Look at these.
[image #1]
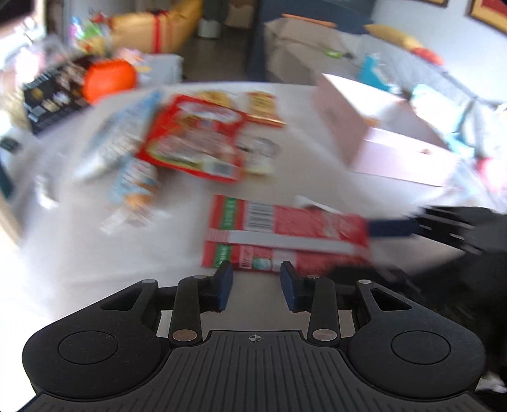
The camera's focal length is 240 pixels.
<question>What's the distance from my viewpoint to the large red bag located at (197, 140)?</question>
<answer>~21.6 cm.</answer>
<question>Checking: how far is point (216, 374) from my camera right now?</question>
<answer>~4.5 cm.</answer>
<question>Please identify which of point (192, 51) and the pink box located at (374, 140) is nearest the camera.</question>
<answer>The pink box located at (374, 140).</answer>
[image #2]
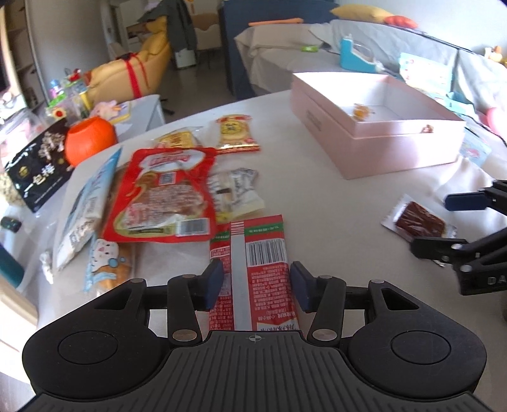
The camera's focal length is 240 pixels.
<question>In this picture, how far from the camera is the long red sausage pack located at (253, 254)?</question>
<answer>~16.2 cm.</answer>
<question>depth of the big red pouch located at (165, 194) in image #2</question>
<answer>~19.6 cm.</answer>
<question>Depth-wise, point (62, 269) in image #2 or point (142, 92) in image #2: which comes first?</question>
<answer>Point (62, 269) in image #2.</answer>
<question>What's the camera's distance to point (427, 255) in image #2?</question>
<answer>~15.3 cm.</answer>
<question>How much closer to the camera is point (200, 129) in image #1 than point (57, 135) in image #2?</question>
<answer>24.4 cm.</answer>
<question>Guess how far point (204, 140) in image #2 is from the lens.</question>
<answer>~32.2 cm.</answer>
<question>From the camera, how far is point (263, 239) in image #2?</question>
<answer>~17.0 cm.</answer>
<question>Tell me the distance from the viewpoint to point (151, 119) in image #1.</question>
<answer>~22.3 cm.</answer>
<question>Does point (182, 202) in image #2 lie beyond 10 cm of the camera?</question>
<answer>Yep.</answer>
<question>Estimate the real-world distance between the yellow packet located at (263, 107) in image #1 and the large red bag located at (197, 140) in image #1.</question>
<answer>~14.1 cm.</answer>
